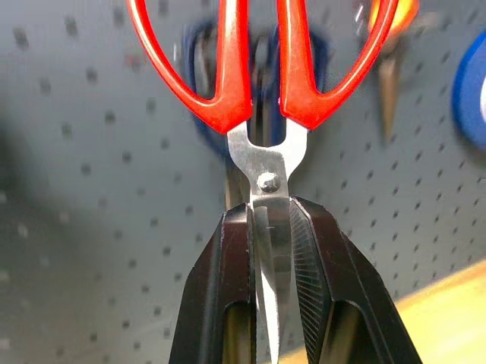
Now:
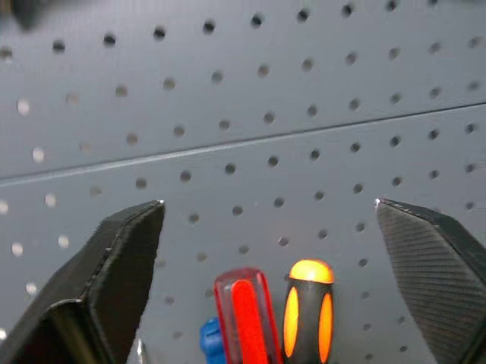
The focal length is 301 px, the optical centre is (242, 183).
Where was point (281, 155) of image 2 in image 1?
out of view
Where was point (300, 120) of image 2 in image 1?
out of view
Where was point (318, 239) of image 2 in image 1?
[22, 47]
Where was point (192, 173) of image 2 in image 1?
out of view
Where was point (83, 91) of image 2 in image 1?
out of view
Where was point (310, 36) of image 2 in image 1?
out of view
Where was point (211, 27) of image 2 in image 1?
out of view
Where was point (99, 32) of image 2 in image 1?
out of view
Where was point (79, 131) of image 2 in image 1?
out of view
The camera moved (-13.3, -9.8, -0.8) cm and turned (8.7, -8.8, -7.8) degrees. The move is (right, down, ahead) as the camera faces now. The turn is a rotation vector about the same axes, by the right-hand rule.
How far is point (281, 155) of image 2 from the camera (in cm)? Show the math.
Match in image 1: out of view, so can't triangulate
Estimated depth ≈ 18.5 cm
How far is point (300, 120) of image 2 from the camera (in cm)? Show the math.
Match in image 1: out of view, so can't triangulate
Estimated depth ≈ 18.2 cm
